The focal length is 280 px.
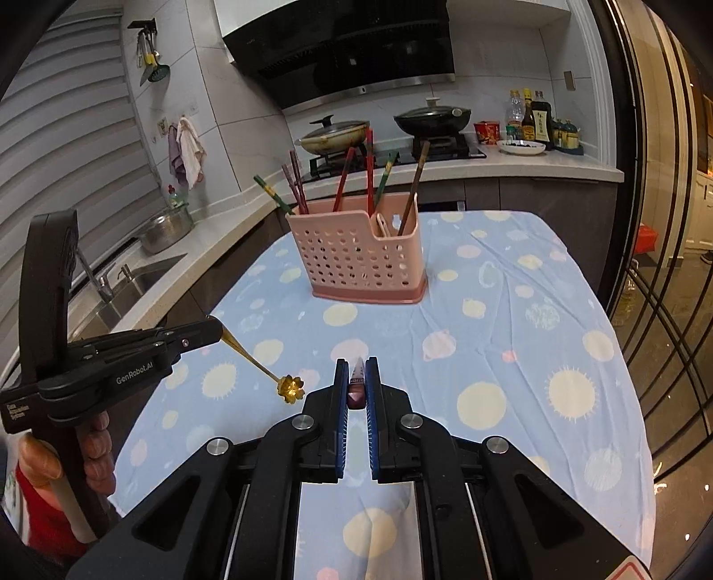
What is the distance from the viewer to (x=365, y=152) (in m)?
1.168

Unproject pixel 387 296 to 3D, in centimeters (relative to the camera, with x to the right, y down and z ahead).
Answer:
(4.3, -0.5, 40.3)

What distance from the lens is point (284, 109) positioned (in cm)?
116.6

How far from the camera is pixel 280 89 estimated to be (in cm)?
103.8

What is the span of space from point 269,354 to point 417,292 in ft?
0.753

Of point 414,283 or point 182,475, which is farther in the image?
point 414,283

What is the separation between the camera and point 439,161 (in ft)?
2.748

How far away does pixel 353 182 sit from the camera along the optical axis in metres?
0.864

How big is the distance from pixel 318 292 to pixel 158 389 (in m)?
0.334

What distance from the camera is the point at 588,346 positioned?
0.251 meters

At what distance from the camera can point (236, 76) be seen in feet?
2.742

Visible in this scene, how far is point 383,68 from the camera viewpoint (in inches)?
36.56

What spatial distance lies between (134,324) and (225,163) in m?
0.747

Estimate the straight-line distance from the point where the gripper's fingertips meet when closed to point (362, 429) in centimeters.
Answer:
16.0

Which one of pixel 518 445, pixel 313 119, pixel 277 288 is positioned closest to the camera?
pixel 518 445

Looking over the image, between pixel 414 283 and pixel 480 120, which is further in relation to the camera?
pixel 480 120

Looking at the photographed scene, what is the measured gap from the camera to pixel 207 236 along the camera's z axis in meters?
0.785

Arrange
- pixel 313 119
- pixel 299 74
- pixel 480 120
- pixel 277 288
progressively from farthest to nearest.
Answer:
pixel 313 119, pixel 480 120, pixel 299 74, pixel 277 288

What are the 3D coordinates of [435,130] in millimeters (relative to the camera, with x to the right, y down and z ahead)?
(294, -648, 886)

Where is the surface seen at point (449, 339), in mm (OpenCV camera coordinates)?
(112, 48, 325)

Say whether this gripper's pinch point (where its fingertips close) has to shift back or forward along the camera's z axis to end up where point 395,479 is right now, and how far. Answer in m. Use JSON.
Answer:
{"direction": "back", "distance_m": 0.065}

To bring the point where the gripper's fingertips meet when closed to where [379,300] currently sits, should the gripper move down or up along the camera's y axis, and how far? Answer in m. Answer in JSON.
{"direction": "up", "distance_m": 0.035}

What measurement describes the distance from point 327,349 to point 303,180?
90.3 cm

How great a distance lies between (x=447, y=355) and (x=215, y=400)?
309 millimetres

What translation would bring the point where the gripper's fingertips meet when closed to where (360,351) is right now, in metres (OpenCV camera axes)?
(0.001, 0.028, 0.215)

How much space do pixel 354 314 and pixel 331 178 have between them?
727mm

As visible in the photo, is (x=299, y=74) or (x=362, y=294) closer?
(x=362, y=294)
